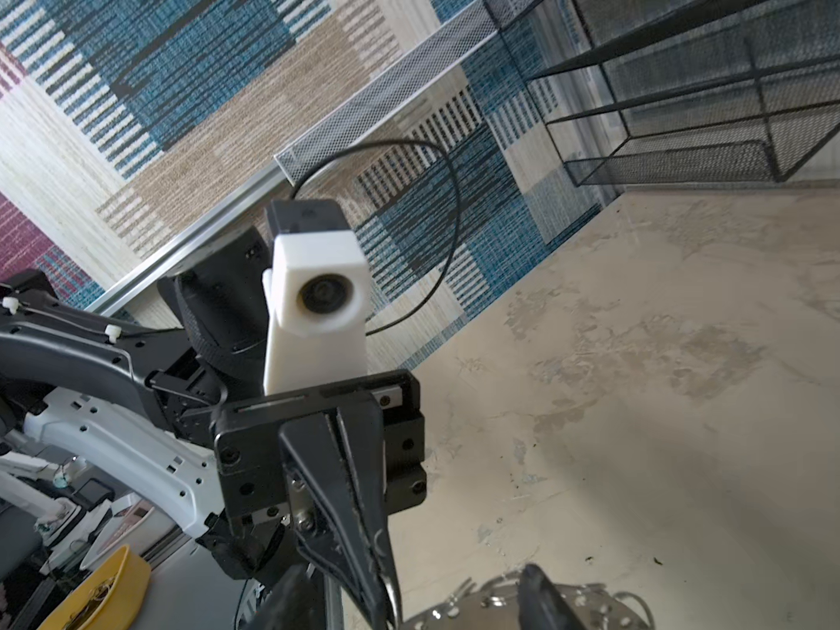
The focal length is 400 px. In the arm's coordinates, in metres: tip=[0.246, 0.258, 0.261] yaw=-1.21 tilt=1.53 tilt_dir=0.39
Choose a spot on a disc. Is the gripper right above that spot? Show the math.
Disc: at (466, 622)
Where the gripper would land: below the image
Error right in the image ≈ -0.007 m
Error up in the image ≈ 0.010 m
Image right, in the arm's axes = (cos(yaw), sin(yaw)) = (cos(-1.21), sin(-1.21)) = (0.353, -0.936)
Image up, in the arm's axes = (-sin(yaw), cos(yaw)) = (0.936, 0.353)
Move = error right * image right + error up * image up = -0.007 * (0.353, -0.936) + 0.010 * (0.936, 0.353) = (0.007, 0.010) m
Goal = tip + move = (0.246, 0.258) + (0.007, 0.010) = (0.253, 0.268) m
Length of the move = sqrt(0.007^2 + 0.010^2) = 0.012 m
Lined up (within 0.02 m)? 0.012 < 0.02, so yes
